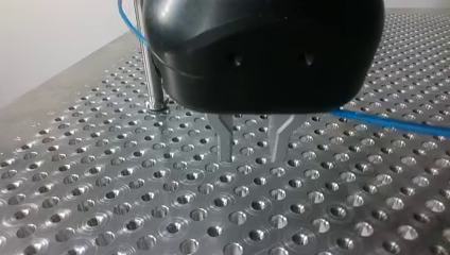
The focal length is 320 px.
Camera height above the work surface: 119 millimetres
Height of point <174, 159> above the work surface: 0 millimetres
